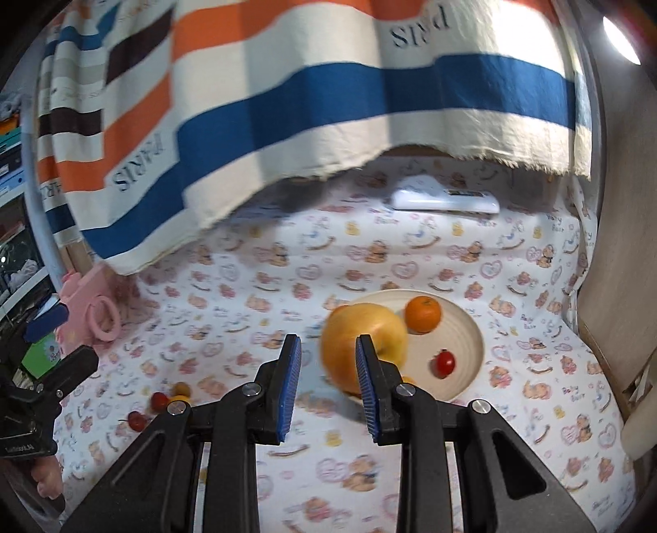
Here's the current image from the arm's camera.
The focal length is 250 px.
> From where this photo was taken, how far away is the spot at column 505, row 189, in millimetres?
320 millimetres.
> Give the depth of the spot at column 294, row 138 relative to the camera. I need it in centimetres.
22.7 centimetres.
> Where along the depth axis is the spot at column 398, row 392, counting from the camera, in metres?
0.077 metres.
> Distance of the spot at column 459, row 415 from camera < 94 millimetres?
Yep.
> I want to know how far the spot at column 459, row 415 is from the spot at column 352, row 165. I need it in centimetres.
22.5 centimetres.
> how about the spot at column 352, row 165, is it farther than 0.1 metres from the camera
Yep.
